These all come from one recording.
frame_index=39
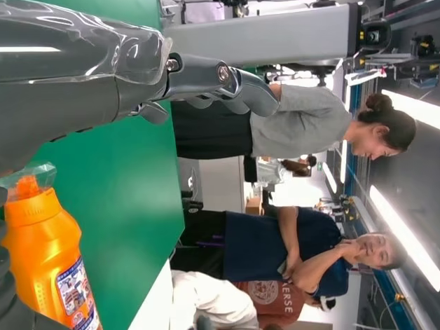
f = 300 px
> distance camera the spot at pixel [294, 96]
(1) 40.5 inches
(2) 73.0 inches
1
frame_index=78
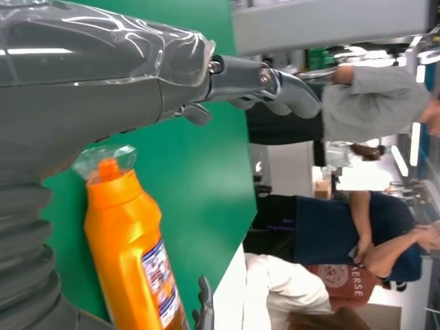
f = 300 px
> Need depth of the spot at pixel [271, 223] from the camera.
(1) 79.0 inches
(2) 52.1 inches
2
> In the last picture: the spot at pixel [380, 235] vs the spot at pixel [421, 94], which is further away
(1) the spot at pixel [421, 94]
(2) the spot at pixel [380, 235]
2
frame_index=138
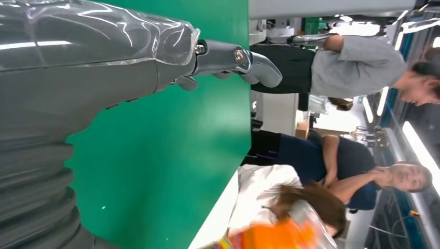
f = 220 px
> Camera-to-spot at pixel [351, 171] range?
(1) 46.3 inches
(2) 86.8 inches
1
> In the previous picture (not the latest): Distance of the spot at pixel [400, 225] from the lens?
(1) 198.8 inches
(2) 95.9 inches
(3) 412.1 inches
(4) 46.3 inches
4
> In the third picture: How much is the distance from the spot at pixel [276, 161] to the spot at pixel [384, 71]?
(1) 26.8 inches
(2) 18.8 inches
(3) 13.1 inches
1
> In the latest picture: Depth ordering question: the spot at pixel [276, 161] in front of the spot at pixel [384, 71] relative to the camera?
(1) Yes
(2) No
2
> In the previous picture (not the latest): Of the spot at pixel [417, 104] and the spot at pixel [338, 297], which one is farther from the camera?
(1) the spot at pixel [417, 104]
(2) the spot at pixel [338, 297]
2
